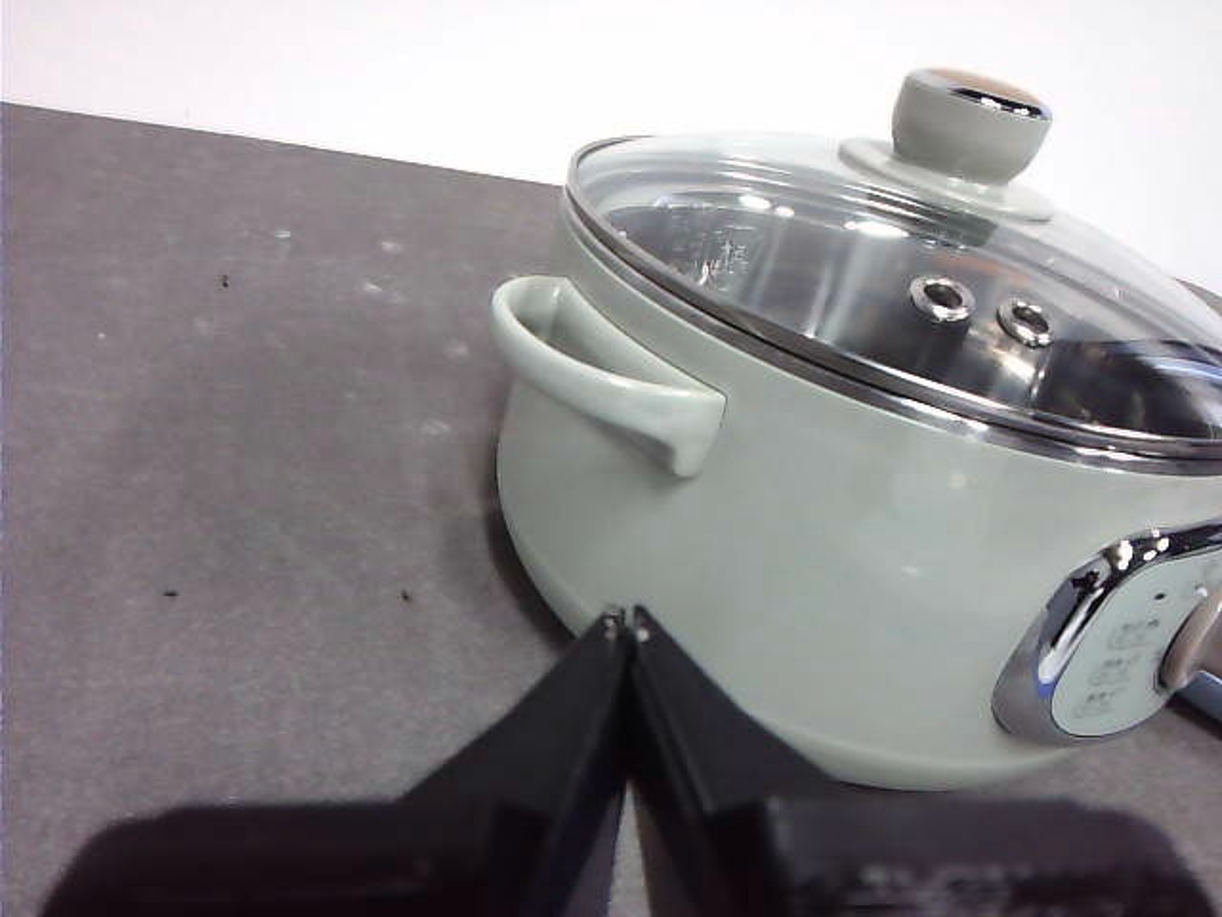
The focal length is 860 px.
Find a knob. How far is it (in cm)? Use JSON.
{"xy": [961, 125], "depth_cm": 25.6}
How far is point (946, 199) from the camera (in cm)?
26.3
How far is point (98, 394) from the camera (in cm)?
36.2
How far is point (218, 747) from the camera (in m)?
0.241
